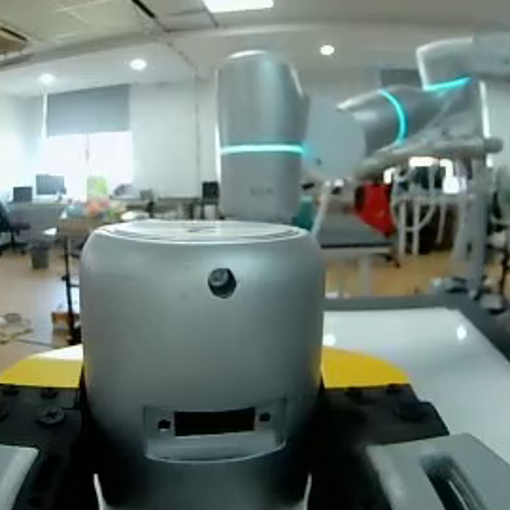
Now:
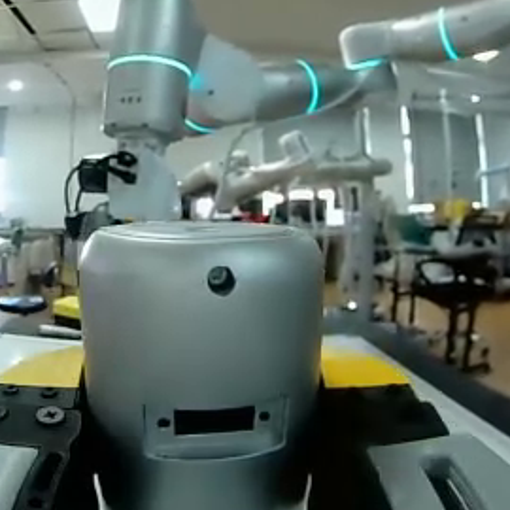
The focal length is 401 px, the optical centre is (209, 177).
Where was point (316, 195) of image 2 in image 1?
[436, 162]
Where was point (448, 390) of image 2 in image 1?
out of view
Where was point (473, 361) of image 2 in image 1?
out of view
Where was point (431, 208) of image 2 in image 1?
out of view
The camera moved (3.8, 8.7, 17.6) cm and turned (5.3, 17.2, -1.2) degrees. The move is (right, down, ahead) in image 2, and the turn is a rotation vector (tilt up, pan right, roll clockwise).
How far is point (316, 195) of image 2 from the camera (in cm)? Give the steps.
Match in image 1: (436, 162)
Lens distortion: too large to triangulate
Depth by eye ≈ 481.0 cm
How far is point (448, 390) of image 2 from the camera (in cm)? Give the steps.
Match in image 1: out of view, so can't triangulate
Depth by eye ≈ 33.8 cm
